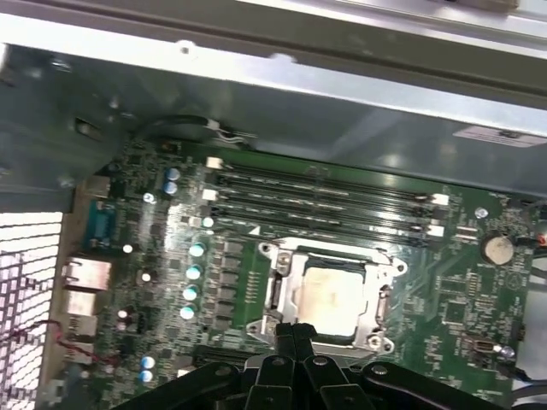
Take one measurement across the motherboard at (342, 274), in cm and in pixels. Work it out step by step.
True span ~ 30.5 cm
Edges: (67, 274), (528, 274)
Span in the image = 528 - 67 = 461 px
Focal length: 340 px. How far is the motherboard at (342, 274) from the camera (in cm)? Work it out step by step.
Depth = focal length * true span / span in the image = 340 * 30.5 / 461 = 22.5 cm
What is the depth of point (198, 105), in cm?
15.6
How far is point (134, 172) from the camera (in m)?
0.225
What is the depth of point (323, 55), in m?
0.080
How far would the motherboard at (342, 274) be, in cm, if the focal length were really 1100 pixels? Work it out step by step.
Depth = focal length * true span / span in the image = 1100 * 30.5 / 461 = 72.8 cm
